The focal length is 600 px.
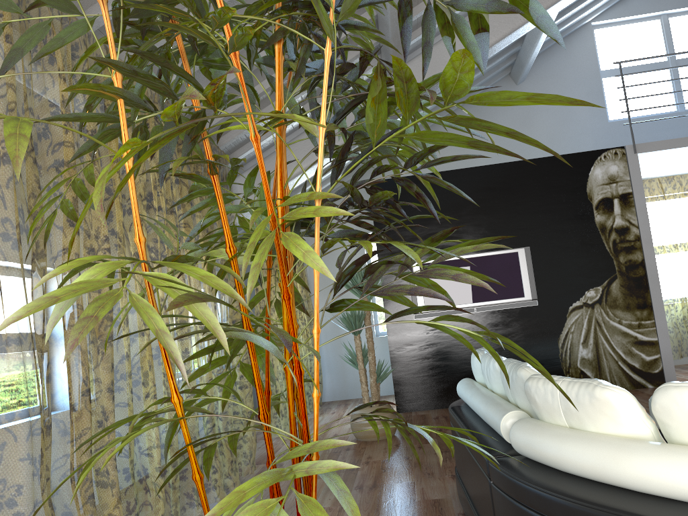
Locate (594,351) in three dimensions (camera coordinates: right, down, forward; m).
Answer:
(2.67, 0.99, 6.35)

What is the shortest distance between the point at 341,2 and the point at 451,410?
2.50m

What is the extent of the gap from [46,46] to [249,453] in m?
10.7

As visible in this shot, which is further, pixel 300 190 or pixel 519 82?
pixel 519 82

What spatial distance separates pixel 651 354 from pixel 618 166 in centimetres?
204

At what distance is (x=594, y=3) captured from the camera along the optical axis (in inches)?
310

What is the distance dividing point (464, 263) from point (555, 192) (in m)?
1.27

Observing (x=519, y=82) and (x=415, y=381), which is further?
(x=519, y=82)

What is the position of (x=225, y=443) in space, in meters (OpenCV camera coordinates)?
(-2.14, 3.33, 10.73)

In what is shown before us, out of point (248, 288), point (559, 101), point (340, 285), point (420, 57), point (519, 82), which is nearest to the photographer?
point (559, 101)

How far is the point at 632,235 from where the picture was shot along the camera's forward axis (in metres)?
6.43

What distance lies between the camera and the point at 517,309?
648 cm

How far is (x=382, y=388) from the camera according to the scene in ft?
26.9

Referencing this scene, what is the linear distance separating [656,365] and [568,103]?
21.8 feet

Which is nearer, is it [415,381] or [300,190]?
[415,381]

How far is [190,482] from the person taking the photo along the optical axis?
6637mm

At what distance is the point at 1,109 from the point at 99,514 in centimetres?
441

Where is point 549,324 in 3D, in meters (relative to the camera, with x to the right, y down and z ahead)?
(2.22, 0.71, 6.43)

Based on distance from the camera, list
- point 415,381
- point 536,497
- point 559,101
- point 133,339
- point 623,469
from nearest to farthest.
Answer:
1. point 559,101
2. point 623,469
3. point 536,497
4. point 415,381
5. point 133,339

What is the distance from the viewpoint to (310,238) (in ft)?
27.9

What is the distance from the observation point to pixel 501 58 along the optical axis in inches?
296

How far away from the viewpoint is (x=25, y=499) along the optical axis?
18.6 feet

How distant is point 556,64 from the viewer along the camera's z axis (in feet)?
27.5
